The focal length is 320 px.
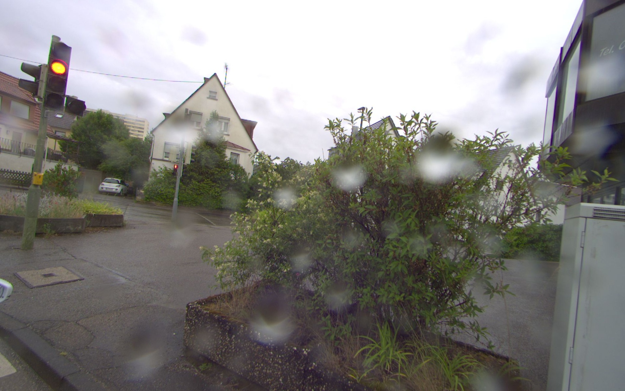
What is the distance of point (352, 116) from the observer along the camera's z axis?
254 cm

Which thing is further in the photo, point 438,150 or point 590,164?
point 590,164

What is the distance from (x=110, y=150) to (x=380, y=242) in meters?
34.5

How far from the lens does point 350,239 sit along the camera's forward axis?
2587mm

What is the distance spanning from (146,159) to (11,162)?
911 cm

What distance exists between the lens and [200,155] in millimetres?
24341

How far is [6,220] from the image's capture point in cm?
630

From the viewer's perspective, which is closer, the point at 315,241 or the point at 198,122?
the point at 315,241

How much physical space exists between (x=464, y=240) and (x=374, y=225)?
689mm

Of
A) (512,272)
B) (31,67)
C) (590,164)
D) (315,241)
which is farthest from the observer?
(590,164)

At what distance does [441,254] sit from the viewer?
2027mm

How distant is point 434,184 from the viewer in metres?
2.02

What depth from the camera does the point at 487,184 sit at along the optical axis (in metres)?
2.55

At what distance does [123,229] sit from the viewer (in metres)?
8.56

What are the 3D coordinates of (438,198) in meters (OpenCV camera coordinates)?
(0.79, -0.04, 2.04)

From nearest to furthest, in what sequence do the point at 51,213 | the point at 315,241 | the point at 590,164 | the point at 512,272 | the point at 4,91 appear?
the point at 512,272, the point at 315,241, the point at 51,213, the point at 590,164, the point at 4,91

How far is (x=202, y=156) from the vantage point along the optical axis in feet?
79.9

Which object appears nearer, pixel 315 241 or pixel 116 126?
pixel 315 241

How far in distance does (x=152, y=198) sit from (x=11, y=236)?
18.1m

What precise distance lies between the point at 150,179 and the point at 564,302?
1070 inches

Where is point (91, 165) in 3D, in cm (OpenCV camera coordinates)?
(-2627, -441, 3803)

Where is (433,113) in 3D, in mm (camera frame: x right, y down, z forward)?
(782, -574, 2110)

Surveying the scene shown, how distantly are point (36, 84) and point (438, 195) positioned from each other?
667cm
